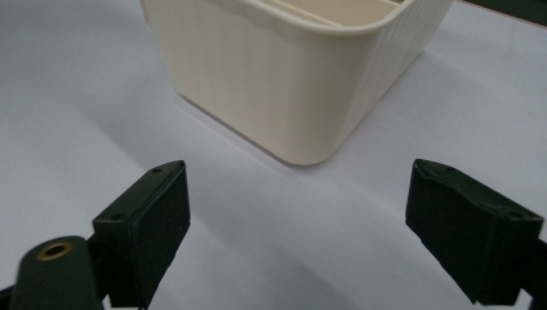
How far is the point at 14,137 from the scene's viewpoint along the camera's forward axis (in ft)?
0.561

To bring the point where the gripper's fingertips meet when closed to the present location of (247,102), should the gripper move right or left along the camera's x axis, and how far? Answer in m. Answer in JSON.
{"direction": "left", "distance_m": 0.022}

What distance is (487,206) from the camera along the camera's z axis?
6.4 cm

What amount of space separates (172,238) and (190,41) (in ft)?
0.345

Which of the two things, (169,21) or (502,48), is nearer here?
(169,21)

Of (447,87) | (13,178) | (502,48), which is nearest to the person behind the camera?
(13,178)

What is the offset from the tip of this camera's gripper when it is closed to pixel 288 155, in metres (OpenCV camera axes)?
(0.000, -0.008, 0.046)

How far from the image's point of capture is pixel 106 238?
6.2 cm

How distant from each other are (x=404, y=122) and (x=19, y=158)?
0.822 ft

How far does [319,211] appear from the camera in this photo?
0.156 m

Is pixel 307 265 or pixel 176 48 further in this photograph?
pixel 176 48

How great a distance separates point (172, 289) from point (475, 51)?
0.340 metres

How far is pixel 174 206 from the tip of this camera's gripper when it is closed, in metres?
0.048

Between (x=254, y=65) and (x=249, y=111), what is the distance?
3.3 centimetres

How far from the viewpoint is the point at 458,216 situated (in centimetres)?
7.1

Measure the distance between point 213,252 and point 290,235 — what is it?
4.0 cm

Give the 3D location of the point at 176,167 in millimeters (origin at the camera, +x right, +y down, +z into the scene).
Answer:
(-31, 4, 90)

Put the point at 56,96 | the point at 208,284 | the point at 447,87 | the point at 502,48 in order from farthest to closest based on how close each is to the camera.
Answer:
the point at 502,48
the point at 447,87
the point at 56,96
the point at 208,284

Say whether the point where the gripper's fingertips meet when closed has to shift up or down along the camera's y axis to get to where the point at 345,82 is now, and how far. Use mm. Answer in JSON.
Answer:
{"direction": "up", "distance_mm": 38}

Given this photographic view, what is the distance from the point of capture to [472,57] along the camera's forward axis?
273mm

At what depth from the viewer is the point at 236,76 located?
5.46 inches

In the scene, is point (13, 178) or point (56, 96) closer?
point (13, 178)

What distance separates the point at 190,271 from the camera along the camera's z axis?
13.1 cm

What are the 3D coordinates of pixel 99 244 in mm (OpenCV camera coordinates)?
(-39, 20, 63)

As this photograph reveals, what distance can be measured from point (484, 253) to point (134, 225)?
0.263 ft

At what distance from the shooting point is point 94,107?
19.1cm

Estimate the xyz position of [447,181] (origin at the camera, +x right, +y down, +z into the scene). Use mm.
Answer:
(48, 7, 76)
